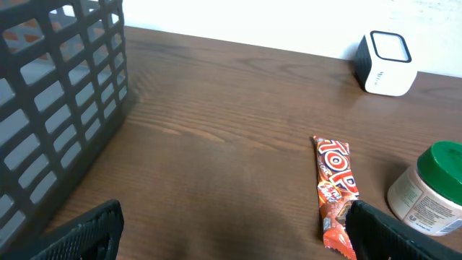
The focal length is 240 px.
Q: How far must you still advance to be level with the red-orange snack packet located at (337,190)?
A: 14.1cm.
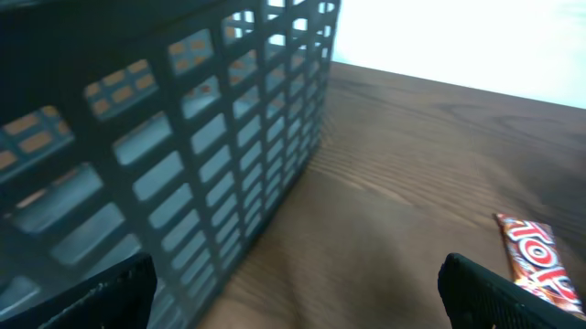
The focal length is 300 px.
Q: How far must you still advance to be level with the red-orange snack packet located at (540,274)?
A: 12.9cm.
